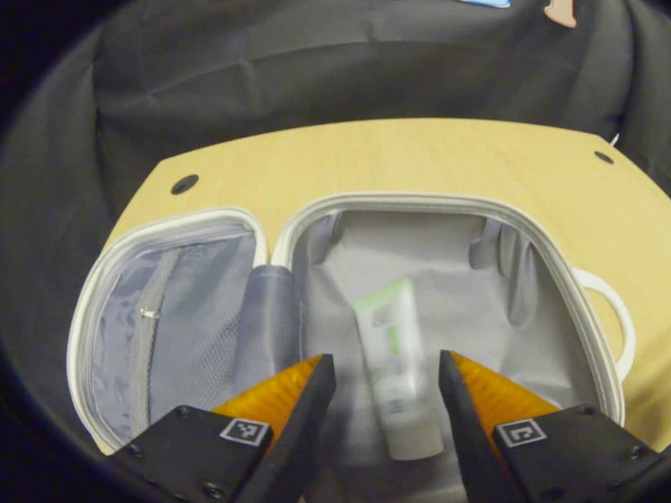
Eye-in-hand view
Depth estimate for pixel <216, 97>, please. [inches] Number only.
25.5
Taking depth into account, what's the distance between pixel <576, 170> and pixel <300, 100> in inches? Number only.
29.6
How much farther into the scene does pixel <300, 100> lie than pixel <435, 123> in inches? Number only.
5.4
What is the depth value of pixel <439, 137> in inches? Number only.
19.4
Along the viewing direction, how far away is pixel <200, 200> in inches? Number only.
16.4
